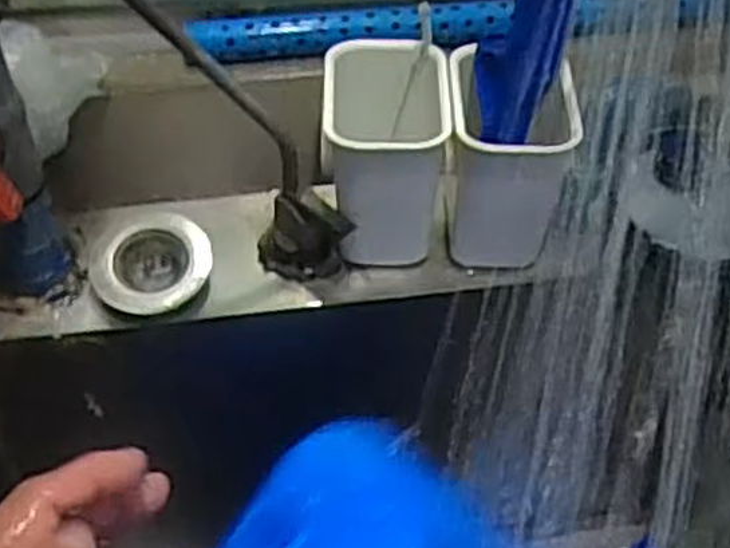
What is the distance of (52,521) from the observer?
1.196 feet

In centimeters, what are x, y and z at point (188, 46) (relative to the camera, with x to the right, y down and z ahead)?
(-9.3, -12.0, 52.2)

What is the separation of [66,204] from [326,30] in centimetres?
20.5

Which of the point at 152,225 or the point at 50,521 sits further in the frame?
the point at 152,225

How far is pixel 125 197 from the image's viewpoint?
26.09 inches

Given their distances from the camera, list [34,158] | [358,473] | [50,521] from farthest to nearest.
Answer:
[34,158], [358,473], [50,521]

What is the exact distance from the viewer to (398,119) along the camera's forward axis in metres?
0.623

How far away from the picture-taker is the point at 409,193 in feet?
1.947

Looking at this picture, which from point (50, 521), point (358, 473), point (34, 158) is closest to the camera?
point (50, 521)

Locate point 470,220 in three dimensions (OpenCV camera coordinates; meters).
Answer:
(0.068, -0.034, 0.627)

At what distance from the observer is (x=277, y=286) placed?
0.637 m

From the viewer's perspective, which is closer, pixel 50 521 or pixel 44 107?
pixel 50 521

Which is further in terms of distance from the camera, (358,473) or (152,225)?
(152,225)

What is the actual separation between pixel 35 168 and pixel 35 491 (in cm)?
27.4

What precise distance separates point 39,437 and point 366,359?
0.831 ft

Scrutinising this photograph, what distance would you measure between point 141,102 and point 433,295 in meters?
0.229

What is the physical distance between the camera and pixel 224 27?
64.1 cm

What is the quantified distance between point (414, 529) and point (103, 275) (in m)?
0.285

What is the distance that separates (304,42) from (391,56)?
0.261 ft

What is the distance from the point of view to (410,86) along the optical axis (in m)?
0.614

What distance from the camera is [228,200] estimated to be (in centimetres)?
68.9

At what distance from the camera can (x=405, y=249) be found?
24.42 inches

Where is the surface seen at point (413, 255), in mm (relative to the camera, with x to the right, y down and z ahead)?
(31, -12, 626)
